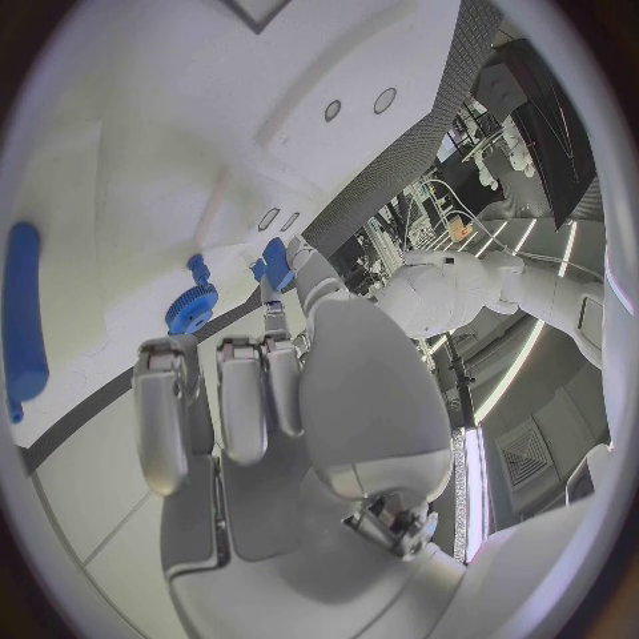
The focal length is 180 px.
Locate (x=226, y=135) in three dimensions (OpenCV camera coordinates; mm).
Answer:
(-41, -70, 63)

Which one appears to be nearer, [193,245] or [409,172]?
[193,245]

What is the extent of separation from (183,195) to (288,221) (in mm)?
121

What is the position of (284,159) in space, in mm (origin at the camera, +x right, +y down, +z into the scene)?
(-19, -86, 101)

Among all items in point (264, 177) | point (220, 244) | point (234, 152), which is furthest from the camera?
point (220, 244)

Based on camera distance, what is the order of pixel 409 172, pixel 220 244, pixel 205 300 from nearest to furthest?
pixel 220 244, pixel 205 300, pixel 409 172

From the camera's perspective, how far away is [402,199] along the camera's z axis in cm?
58.3

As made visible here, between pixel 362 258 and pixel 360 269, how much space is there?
0.10m

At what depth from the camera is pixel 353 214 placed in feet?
1.25

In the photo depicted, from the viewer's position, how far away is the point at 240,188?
0.322 ft

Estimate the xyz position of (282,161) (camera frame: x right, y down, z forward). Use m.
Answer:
(-0.020, -0.085, 0.103)

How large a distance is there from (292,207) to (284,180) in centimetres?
4.0

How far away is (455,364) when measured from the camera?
0.57m

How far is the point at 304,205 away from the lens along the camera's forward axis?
6.97 inches

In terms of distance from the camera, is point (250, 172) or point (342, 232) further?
point (342, 232)

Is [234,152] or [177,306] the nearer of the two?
[234,152]

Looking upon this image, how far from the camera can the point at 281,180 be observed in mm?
119

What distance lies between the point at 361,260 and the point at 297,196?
1.82m

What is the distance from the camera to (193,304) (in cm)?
15.7

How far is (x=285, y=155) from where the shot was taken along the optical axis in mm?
99

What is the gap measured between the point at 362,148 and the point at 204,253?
16.7 centimetres

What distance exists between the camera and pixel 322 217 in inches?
10.80

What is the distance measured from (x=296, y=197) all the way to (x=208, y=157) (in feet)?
0.32
